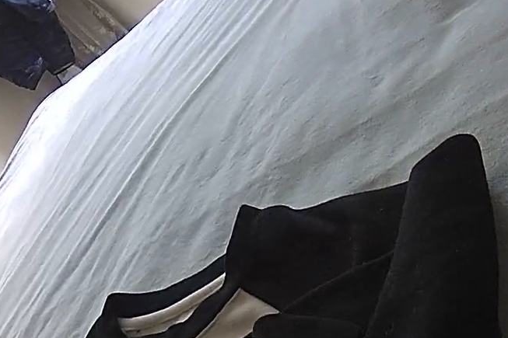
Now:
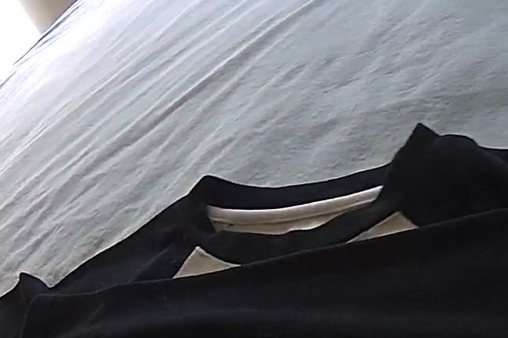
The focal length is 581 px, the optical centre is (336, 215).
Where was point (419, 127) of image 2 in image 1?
[245, 208]
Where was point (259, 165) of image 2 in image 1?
[156, 271]
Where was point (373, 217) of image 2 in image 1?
[224, 298]
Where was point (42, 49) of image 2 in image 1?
[1, 193]
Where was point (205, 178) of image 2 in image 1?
[112, 296]
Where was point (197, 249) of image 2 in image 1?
out of view
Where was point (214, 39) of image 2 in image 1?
[122, 154]
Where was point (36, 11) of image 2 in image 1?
out of view
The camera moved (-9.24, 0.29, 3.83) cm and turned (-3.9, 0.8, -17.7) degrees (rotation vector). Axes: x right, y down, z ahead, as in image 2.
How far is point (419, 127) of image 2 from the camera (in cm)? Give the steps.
Same point in image 1: (245, 208)
Lens distortion: small
Without the rotation = (245, 208) rotated by (3.9, -0.8, 17.7) degrees = (249, 140)
Disparity in x = 249 - 419 = -170 px
Pixels from centre = 249 - 336 = -87 px
Depth = (focal length * move right - pixels from centre * move ahead) / disparity = (581 * (-9.24) - (-87) * 3.83) / (-170) = (-5368.44 - (-333.21)) / (-170) = -5035.23 / (-170) = 29.6 cm
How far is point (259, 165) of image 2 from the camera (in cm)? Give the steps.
Same point in image 1: (156, 271)
Lens distortion: too large to triangulate
Depth ≈ 38.4 cm
